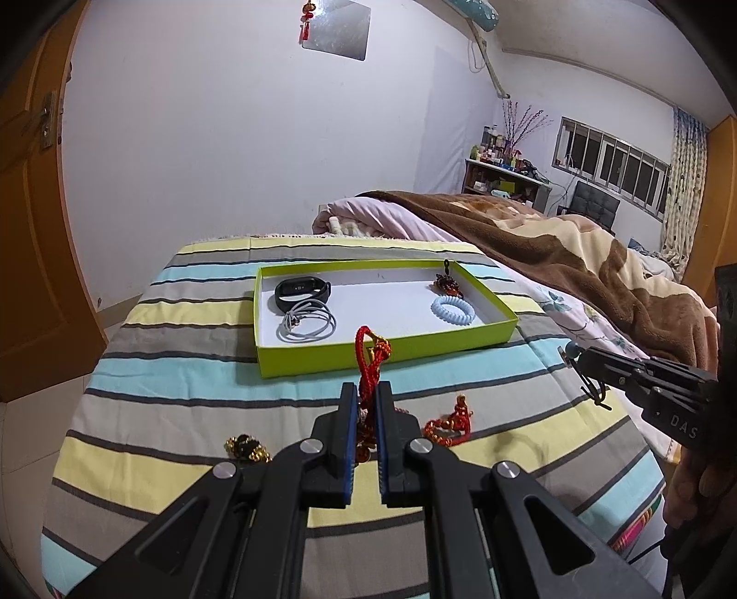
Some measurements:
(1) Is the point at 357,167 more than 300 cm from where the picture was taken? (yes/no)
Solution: no
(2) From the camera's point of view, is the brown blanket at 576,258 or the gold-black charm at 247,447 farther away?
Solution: the brown blanket
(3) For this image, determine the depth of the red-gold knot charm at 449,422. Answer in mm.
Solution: 203 mm
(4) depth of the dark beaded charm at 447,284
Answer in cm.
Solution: 37.4 cm
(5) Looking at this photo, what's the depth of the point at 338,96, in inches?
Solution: 44.6 in
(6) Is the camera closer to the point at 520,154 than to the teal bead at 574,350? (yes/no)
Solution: no
